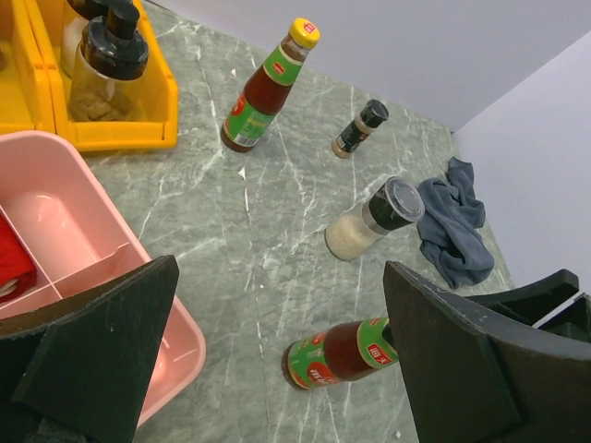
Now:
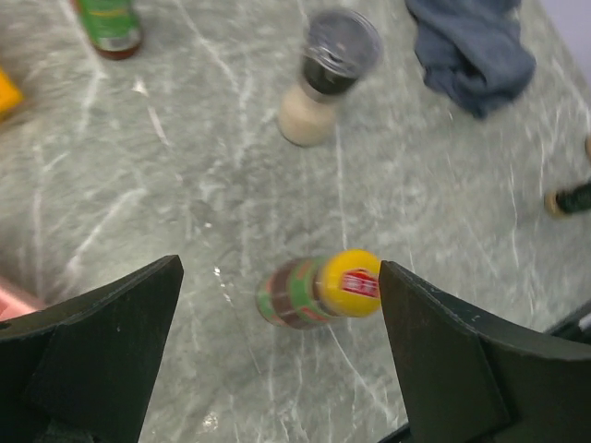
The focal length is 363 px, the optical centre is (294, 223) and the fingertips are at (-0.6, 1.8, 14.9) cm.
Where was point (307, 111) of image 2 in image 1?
[355, 233]
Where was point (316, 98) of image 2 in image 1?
[370, 226]
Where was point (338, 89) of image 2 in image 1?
[390, 225]
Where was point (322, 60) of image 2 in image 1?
[393, 203]
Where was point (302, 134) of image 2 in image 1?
[344, 248]
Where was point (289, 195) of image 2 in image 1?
[322, 288]
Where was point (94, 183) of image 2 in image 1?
[192, 221]
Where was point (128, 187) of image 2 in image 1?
[214, 235]
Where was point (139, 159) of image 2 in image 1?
[228, 219]
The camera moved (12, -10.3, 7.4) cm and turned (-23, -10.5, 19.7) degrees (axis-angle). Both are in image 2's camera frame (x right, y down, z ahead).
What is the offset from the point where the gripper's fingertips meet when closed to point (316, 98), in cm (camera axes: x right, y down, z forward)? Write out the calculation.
In image 1: (370, 226)
Lens distortion: small
Without the rotation = (370, 226) rotated by (23, 10.5, -19.7) degrees = (422, 26)
Shift in x = 422 − 316 = 106 px
Pixels from centre = 422 − 294 = 128 px
Depth = (focal length × move right − pixels from centre × move ahead) / shift = (363 × 12 − 128 × 7.4) / 106 = (4356 − 947.2) / 106 = 3408.8 / 106 = 32.2 cm
Right of the camera = (x − centre x) × depth / focal length = (316 − 294) × 32.2 / 363 = 2.0 cm
Down from the camera = (y − centre y) × depth / focal length = (98 − 223) × 32.2 / 363 = -11.1 cm
From the fingertips = (right, down, depth) − fingertips = (2.0, -11.1, 32.2) − (-0.6, 1.8, 14.9) = (2.6, -12.9, 17.3) cm
Between the fingers? no
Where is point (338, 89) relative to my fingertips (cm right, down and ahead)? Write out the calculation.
In image 1: (390, 225)
Lens distortion: small
Without the rotation = (390, 225) rotated by (23, 10.5, -19.7) degrees = (446, 15)
Shift in x = 446 − 338 = 108 px
Pixels from centre = 446 − 294 = 152 px
Depth = (focal length × move right − pixels from centre × move ahead) / shift = (363 × 12 − 152 × 7.4) / 108 = (4356 − 1124.8) / 108 = 3231.2 / 108 = 29.9 cm
Right of the camera = (x − centre x) × depth / focal length = (338 − 294) × 29.9 / 363 = 3.6 cm
Down from the camera = (y − centre y) × depth / focal length = (89 − 223) × 29.9 / 363 = -11.0 cm
From the fingertips = (right, down, depth) − fingertips = (3.6, -11.0, 29.9) − (-0.6, 1.8, 14.9) = (4.2, -12.8, 15.0) cm
Between the fingers? no
